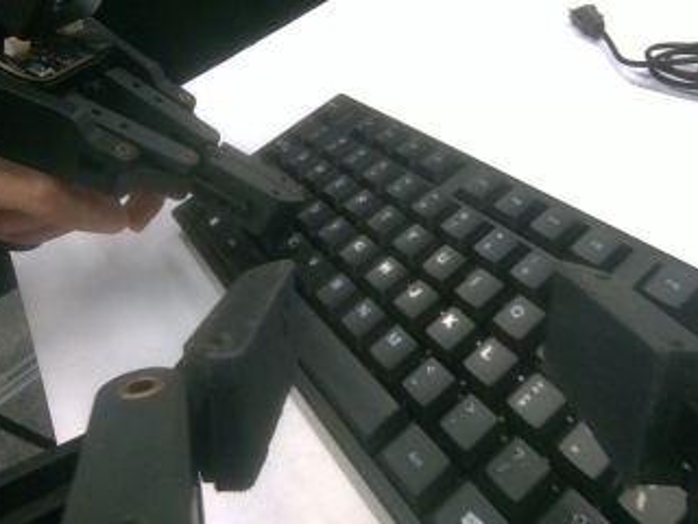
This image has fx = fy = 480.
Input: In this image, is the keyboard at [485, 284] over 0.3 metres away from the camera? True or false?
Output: false
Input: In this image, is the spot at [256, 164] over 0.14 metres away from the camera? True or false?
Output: true
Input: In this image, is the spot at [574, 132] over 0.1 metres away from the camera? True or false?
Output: true
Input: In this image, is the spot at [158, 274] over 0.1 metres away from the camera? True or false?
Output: true
